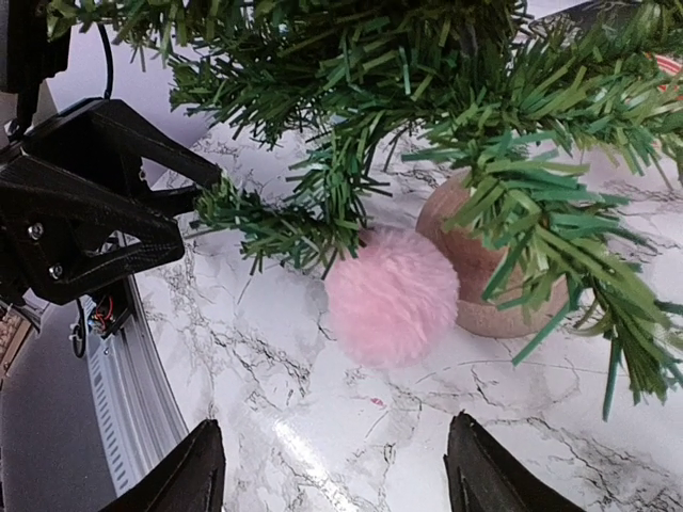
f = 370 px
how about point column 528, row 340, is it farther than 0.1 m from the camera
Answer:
Yes
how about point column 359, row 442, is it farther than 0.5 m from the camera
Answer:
No
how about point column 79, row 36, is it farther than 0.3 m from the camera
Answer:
Yes
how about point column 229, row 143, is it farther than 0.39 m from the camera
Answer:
Yes
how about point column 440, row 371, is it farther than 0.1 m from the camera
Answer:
Yes
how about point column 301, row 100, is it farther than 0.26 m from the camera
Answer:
No
